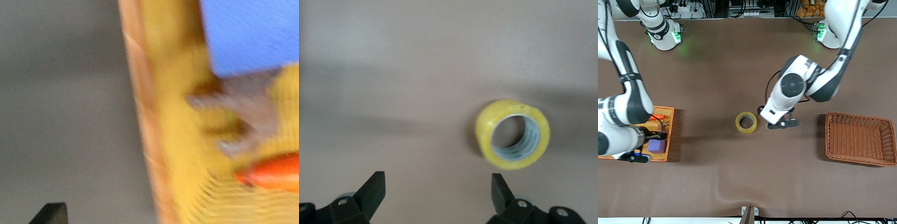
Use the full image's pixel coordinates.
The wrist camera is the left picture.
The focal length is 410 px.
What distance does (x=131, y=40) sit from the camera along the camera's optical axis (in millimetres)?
232

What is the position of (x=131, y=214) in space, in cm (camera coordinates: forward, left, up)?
(39.7, 1.4, -9.3)

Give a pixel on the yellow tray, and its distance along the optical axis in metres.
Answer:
[141,67], 0.242 metres

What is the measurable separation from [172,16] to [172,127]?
0.077 metres

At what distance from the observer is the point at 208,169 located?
0.356m

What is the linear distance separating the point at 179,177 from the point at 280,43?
0.131 m

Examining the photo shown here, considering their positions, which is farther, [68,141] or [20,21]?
[68,141]

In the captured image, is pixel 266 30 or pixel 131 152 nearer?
pixel 266 30

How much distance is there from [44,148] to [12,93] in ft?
0.184

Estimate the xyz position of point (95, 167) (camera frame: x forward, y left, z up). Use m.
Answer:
(0.372, 0.045, -0.047)

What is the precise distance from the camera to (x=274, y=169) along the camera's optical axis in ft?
1.118

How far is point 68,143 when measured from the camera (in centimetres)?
36.1

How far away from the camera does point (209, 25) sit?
0.722ft

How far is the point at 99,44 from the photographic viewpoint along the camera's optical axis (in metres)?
0.311

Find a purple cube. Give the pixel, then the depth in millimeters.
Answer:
(254,4), 212 millimeters

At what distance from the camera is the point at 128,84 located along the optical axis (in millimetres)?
326

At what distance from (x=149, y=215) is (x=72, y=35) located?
186 mm

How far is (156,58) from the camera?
249mm

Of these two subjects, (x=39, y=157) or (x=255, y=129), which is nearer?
(x=255, y=129)
